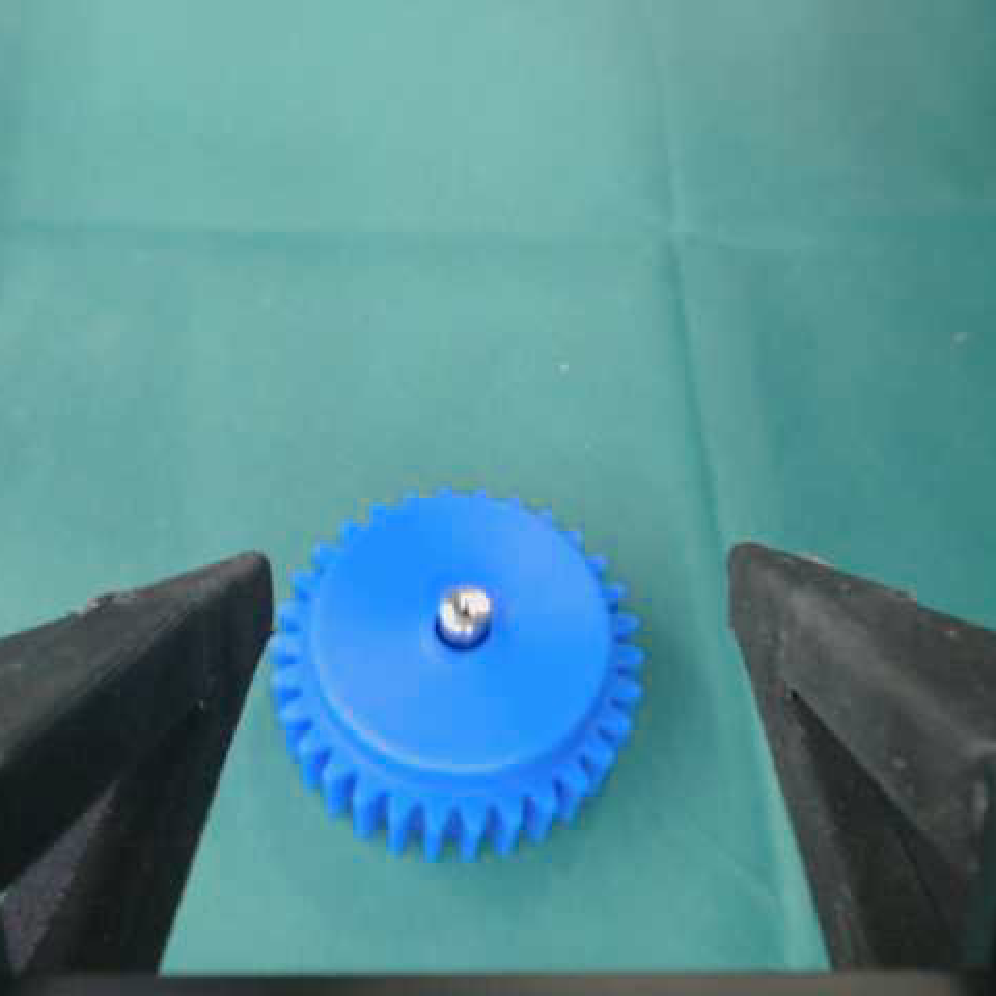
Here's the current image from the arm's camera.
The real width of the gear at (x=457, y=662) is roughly 8.9 centimeters.
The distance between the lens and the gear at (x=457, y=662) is 31.2 centimeters.
